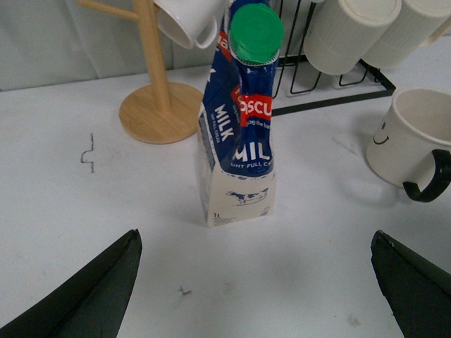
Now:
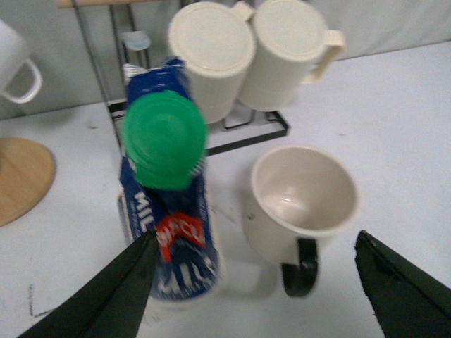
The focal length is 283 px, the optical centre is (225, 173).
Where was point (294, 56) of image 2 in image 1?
[431, 13]
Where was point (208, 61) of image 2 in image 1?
[365, 14]
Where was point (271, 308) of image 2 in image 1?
[395, 214]
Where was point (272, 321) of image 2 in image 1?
[396, 222]
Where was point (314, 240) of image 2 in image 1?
[448, 150]
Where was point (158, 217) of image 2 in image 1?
moved
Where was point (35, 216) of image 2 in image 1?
hidden
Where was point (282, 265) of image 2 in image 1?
[404, 184]
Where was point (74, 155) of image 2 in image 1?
hidden
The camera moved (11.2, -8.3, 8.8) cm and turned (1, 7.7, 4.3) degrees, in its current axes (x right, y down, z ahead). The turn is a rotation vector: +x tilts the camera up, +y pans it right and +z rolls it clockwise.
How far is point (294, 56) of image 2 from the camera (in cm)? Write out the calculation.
Same point in image 1: (431, 13)
Lens distortion: small
With the camera's turn undone = (431, 13) rotated by (-1, -7.7, -4.3) degrees = (365, 19)
Shift in x = 365 - 294 = 71 px
Pixels from centre = 365 - 225 = 140 px
Depth = (focal length * move right - pixels from centre * move ahead) / shift = (283 * 11.2 - 140 * 8.8) / 71 = (3169.6 - 1232) / 71 = 1937.6 / 71 = 27.3 cm
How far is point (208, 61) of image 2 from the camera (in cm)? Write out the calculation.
Same point in image 1: (365, 14)
Lens distortion: small
With the camera's turn undone = (365, 14) rotated by (-1, -7.7, -4.3) degrees = (308, 20)
Shift in x = 308 - 208 = 100 px
Pixels from centre = 308 - 225 = 83 px
Depth = (focal length * move right - pixels from centre * move ahead) / shift = (283 * 11.2 - 83 * 8.8) / 100 = (3169.6 - 730.4) / 100 = 2439.2 / 100 = 24.4 cm
